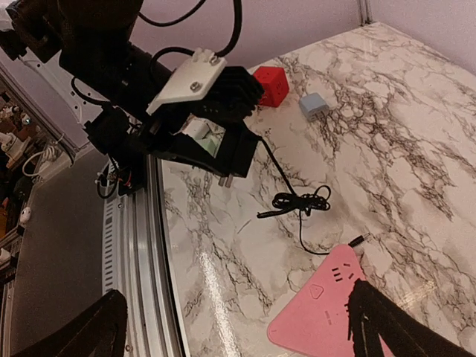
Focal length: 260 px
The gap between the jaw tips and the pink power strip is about 17.5 cm.
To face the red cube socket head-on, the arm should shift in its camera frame up.
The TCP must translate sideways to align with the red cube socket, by 7.6 cm to the right.
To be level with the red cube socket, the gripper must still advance 43.0 cm.
